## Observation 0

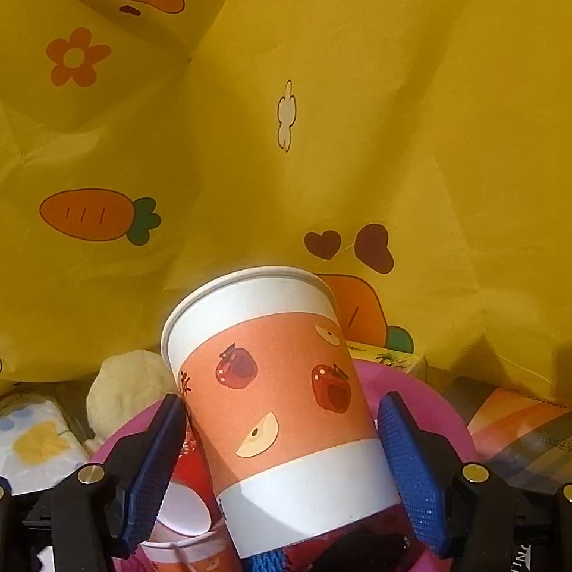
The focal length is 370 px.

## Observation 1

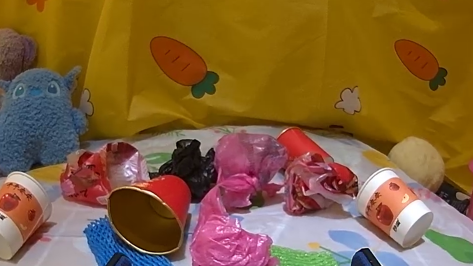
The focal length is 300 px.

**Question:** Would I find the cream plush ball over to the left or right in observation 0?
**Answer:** left

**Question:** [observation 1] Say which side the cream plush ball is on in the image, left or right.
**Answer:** right

